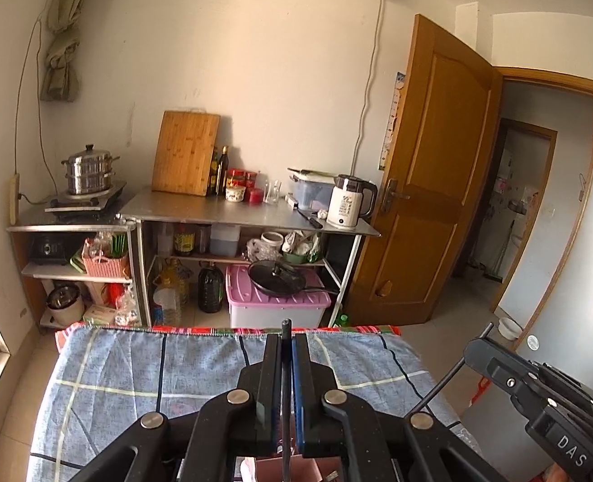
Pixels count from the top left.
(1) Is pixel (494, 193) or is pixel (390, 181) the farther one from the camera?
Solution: Pixel (494, 193)
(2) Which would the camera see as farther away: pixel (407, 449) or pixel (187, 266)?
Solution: Pixel (187, 266)
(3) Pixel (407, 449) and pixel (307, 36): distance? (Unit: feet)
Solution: About 5.7 feet
